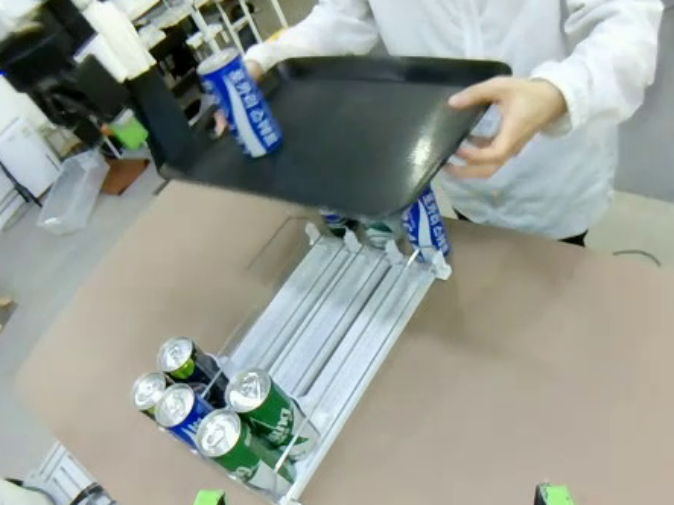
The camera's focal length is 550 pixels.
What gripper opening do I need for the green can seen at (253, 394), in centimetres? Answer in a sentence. The width across the green can seen at (253, 394) works out to 4.8 centimetres.
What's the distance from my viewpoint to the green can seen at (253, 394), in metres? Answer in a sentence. The green can seen at (253, 394) is at a depth of 0.537 metres.
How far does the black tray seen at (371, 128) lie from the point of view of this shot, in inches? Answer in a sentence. From where the picture was taken, the black tray seen at (371, 128) is about 23.0 inches away.
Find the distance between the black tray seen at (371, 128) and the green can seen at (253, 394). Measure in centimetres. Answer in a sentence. The distance of the black tray seen at (371, 128) from the green can seen at (253, 394) is about 31.2 centimetres.
